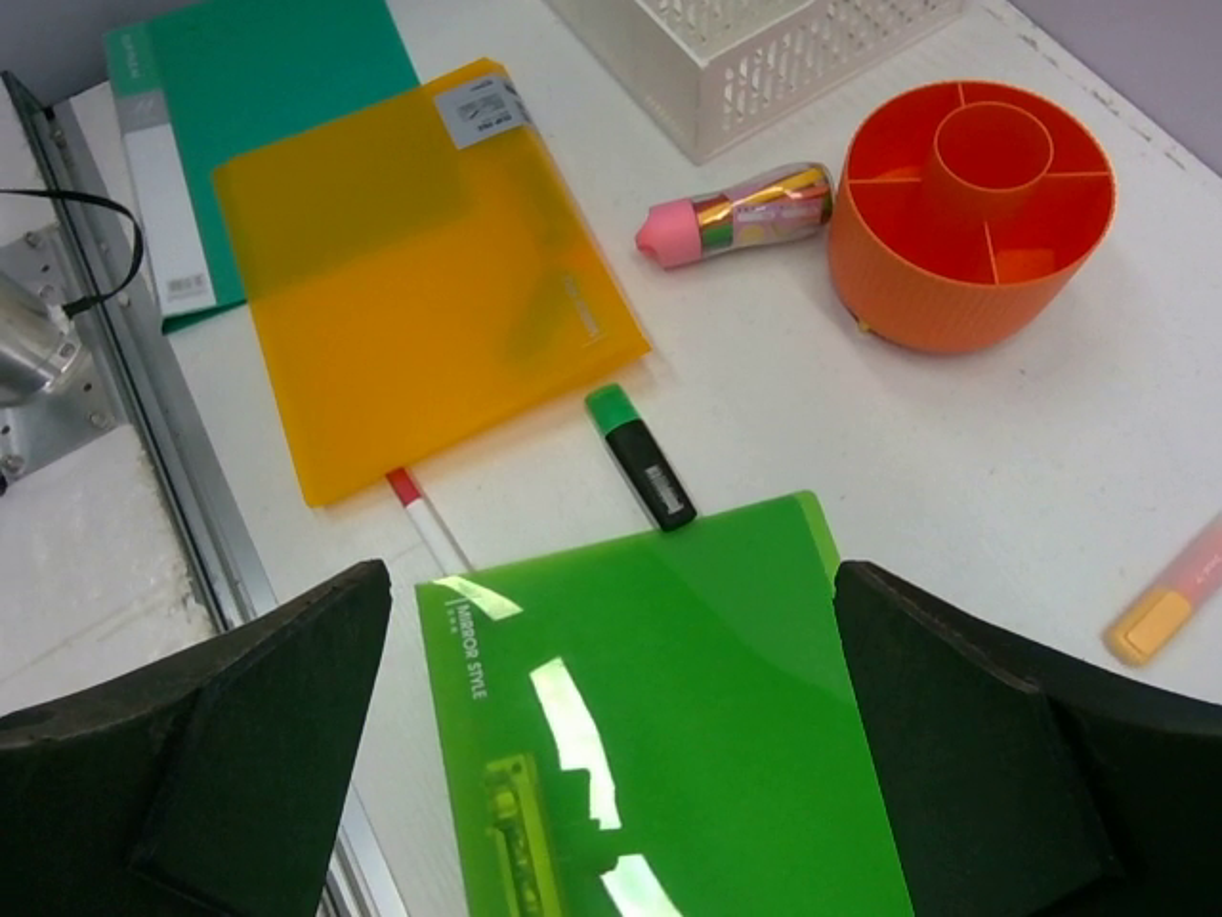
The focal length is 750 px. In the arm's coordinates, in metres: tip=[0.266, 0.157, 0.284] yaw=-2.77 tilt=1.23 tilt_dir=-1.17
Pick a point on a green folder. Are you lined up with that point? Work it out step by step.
Green folder: pixel (655, 749)
Spot straight below the gripper: (655, 702)
Offset right in the picture ≈ 0.000 m
Offset up in the picture ≈ -0.025 m
Picture right, in the arm's axes = (cos(yaw), sin(yaw)) = (cos(-2.77), sin(-2.77)) = (-0.932, -0.363)
Picture up, in the arm's axes = (-sin(yaw), cos(yaw)) = (0.363, -0.932)
Move = offset right * picture right + offset up * picture up = 0.000 * (-0.932, -0.363) + (-0.025) * (0.363, -0.932) = (-0.009, 0.023) m
New position = tip + move = (0.266, 0.157) + (-0.009, 0.023) = (0.257, 0.180) m
Distance to move = sqrt((-0.009)^2 + 0.023^2) = 0.025 m
Lined up (within 0.02 m)? 0.025 >= 0.02, so no
